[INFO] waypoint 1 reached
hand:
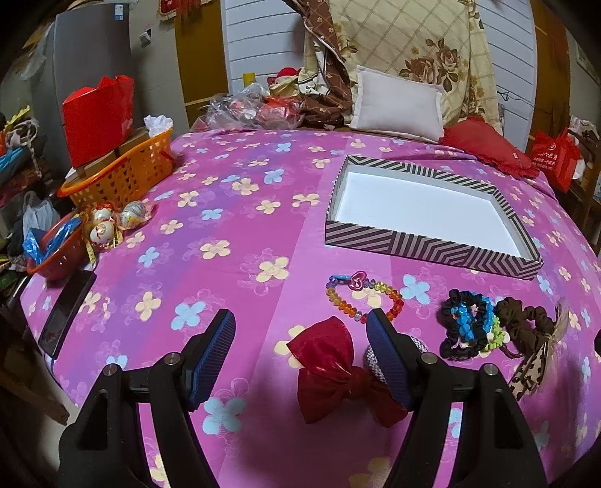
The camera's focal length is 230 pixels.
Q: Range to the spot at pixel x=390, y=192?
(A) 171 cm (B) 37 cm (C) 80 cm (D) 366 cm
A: (B) 37 cm
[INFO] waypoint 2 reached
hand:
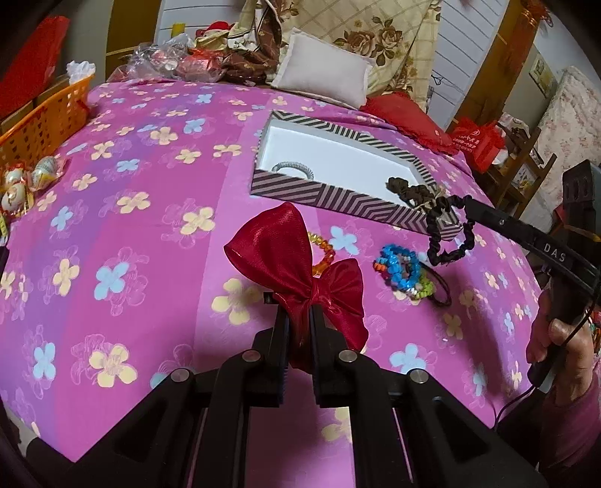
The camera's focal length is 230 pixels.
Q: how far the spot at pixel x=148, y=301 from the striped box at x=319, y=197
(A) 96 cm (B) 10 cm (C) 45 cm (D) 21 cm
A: (D) 21 cm
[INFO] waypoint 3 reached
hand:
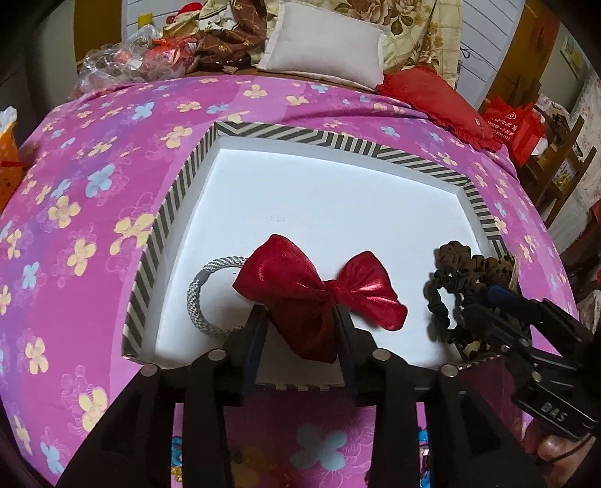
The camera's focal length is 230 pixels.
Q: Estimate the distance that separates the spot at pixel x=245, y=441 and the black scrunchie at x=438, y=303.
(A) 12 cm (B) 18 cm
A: (B) 18 cm
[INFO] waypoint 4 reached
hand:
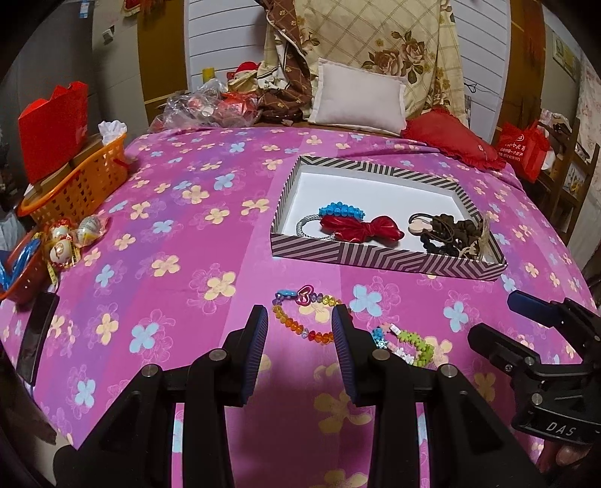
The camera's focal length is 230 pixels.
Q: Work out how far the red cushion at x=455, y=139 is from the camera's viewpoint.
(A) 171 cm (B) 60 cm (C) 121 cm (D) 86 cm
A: (B) 60 cm
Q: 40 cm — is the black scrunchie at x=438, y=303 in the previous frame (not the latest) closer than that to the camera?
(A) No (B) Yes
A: (B) Yes
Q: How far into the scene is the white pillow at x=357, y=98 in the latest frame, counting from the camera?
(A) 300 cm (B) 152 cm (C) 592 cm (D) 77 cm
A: (D) 77 cm
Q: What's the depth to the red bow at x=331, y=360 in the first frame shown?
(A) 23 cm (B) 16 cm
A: (B) 16 cm
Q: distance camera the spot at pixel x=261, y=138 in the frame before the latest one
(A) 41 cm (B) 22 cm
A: (B) 22 cm
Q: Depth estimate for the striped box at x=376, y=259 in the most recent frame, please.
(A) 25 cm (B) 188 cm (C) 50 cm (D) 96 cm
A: (A) 25 cm
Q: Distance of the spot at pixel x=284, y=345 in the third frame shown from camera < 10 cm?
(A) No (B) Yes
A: (A) No
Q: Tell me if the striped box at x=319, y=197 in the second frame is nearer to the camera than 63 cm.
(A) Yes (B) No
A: (A) Yes
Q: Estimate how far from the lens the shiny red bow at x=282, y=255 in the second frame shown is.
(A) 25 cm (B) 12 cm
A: (B) 12 cm
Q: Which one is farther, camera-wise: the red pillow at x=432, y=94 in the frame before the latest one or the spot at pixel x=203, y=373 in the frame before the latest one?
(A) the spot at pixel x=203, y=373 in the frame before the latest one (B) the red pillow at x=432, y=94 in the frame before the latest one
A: (B) the red pillow at x=432, y=94 in the frame before the latest one
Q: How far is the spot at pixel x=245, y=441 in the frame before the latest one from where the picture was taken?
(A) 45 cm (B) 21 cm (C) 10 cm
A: (C) 10 cm
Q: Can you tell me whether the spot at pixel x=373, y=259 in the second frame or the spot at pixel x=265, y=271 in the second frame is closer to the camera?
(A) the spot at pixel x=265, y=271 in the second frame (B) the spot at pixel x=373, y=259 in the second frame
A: (A) the spot at pixel x=265, y=271 in the second frame
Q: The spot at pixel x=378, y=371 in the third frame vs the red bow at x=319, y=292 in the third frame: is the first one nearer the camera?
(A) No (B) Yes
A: (B) Yes
